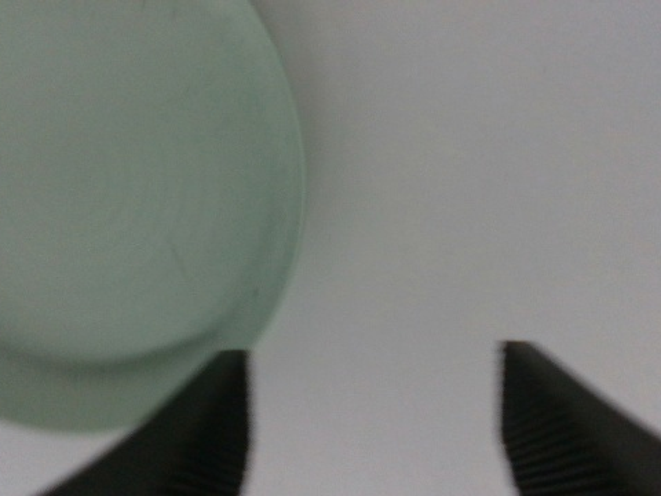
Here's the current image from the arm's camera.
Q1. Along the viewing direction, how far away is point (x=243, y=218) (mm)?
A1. Around 227 millimeters.

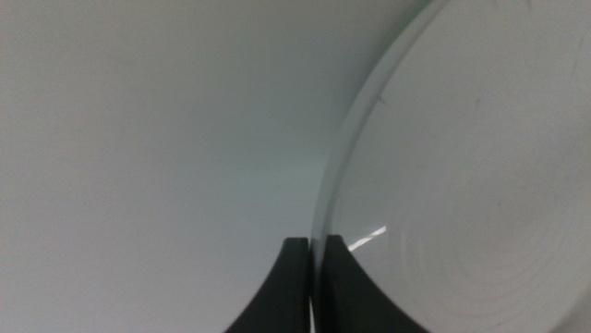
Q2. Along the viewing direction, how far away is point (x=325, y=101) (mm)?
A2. Around 241 millimeters.

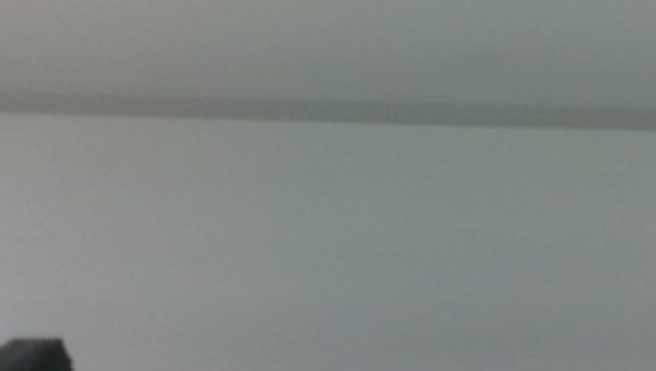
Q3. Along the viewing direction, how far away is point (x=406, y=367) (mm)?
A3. Around 440 millimeters.

